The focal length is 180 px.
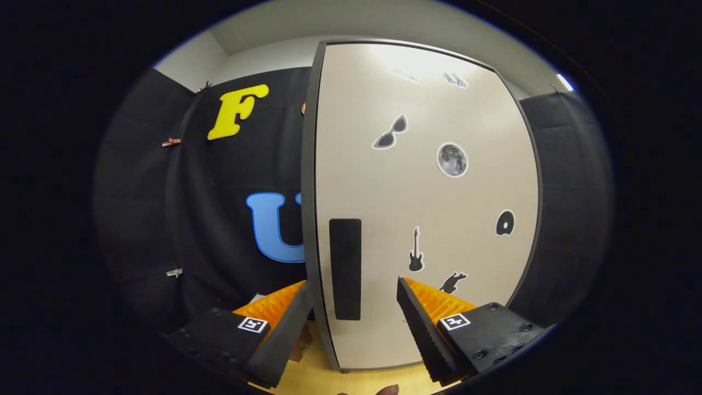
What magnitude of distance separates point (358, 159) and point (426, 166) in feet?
0.27

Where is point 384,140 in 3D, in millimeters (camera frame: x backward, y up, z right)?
(-200, 88, 34)

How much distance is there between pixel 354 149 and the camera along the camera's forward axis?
19.9 cm

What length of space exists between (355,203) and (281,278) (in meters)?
0.63

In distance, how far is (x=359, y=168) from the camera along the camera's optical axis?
0.657 ft

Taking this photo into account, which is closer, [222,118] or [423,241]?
[423,241]

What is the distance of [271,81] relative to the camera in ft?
1.93

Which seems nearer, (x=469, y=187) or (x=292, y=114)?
(x=469, y=187)

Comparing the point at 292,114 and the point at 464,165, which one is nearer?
the point at 464,165

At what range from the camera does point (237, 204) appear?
618 mm

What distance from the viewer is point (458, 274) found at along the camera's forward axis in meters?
0.21

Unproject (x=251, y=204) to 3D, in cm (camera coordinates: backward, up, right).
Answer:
(-62.5, -0.1, -41.3)

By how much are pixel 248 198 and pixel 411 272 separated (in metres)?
0.66

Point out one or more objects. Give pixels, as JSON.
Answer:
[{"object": "light wooden tabletop", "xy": [312, 378]}, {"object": "dark upright handle strip", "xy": [345, 269]}]

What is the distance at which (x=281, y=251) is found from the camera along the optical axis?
2.103ft

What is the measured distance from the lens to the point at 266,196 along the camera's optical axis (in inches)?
24.81

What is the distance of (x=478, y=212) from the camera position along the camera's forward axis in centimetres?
21.0

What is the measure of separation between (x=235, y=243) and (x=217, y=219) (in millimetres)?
145
